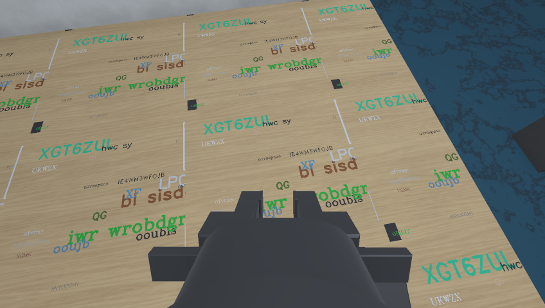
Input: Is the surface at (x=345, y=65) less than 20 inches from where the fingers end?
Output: Yes.
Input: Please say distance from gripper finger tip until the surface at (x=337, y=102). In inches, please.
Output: 8.8 inches.
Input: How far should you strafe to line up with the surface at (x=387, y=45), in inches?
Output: Right 7.1 inches.
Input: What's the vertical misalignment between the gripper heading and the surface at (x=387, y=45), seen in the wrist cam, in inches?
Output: Up 5.8 inches.
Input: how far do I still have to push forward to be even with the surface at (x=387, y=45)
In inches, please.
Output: 10.7 inches.
